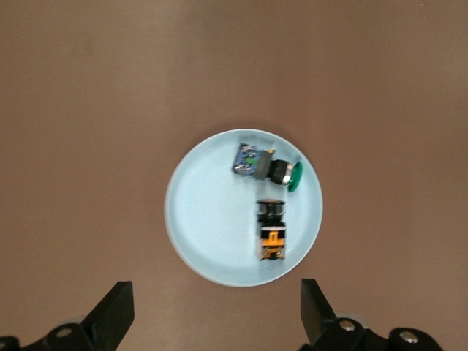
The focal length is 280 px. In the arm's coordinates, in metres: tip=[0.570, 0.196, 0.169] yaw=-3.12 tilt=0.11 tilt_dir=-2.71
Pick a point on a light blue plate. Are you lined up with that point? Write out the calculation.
Light blue plate: at (210, 206)
Going straight down, the gripper lands at: (213, 224)
Offset right in the picture ≈ -0.004 m
Offset up in the picture ≈ 0.022 m
Picture right, in the arm's axes = (cos(yaw), sin(yaw)) = (cos(-3.12), sin(-3.12)) = (-1.000, -0.022)
Picture up, in the arm's axes = (-sin(yaw), cos(yaw)) = (0.022, -1.000)
Move = offset right · picture right + offset up · picture up = -0.004 · (-1.000, -0.022) + 0.022 · (0.022, -1.000) = (0.004, -0.022) m
New position = tip + move = (0.570, 0.196) + (0.004, -0.022) = (0.574, 0.174) m
Length of the move = √(0.004² + (-0.022)²) = 0.022 m
Lined up (within 0.02 m)? 0.022 ≥ 0.02, so no
